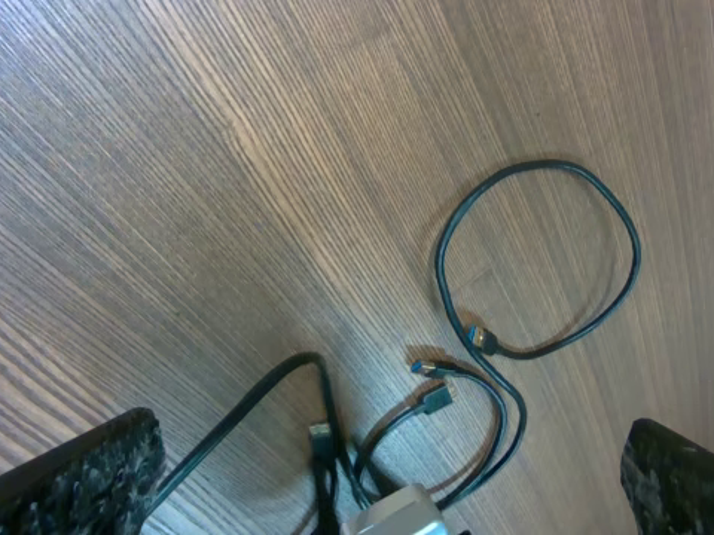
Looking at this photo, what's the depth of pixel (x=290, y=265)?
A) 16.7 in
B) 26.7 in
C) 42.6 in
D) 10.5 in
D
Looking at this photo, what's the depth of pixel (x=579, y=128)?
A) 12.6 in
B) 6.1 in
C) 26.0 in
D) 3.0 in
A
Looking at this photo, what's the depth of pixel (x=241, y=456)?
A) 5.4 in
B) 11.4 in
B
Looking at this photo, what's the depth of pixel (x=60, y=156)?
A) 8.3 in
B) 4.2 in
A
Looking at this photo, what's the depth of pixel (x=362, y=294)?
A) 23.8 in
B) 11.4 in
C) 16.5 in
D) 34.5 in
B
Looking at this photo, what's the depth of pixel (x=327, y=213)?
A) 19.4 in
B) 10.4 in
B
